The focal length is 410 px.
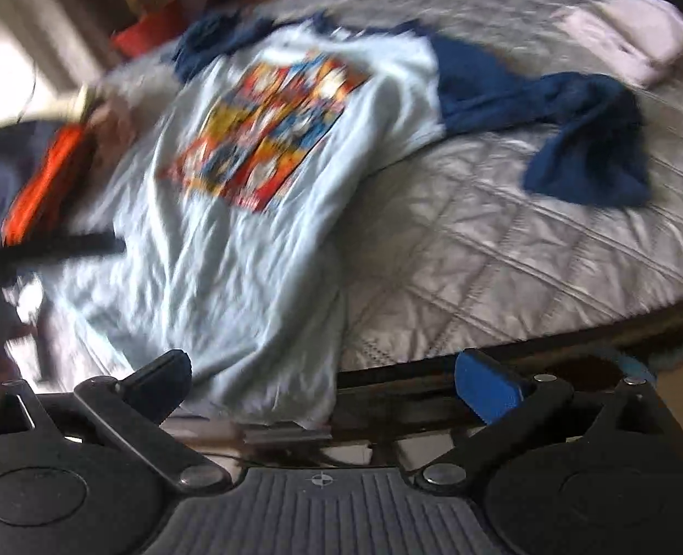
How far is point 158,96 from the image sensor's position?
520 mm

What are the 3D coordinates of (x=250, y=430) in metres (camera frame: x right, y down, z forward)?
(-0.059, 0.101, 0.252)

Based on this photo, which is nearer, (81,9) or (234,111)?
(234,111)

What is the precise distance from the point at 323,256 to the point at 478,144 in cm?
15.6

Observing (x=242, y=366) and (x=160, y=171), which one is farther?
(x=160, y=171)

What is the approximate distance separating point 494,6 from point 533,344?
433mm

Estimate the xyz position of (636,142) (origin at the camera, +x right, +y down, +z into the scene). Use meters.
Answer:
(0.237, -0.105, 0.251)

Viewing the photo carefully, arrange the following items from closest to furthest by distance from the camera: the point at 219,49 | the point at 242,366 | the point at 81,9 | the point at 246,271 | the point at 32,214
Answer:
the point at 242,366 → the point at 246,271 → the point at 32,214 → the point at 219,49 → the point at 81,9

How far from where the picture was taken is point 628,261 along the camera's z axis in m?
0.225

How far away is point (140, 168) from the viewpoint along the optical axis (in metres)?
0.419

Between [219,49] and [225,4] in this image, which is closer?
[219,49]

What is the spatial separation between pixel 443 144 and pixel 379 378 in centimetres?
19.5

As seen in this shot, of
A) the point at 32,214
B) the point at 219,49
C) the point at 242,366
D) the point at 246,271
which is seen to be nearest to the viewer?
the point at 242,366

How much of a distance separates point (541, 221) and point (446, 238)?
7.0 cm

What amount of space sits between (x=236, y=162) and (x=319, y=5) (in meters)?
0.352

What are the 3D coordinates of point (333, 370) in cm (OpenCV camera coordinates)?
(-0.5, 5.8, 24.9)

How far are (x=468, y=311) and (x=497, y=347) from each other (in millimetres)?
30

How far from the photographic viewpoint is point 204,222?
13.18 inches

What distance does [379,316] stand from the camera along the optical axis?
0.260m

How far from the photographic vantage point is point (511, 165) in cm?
28.8

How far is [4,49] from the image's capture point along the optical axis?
817mm

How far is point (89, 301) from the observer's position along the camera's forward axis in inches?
13.37

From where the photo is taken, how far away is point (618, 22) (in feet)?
1.012
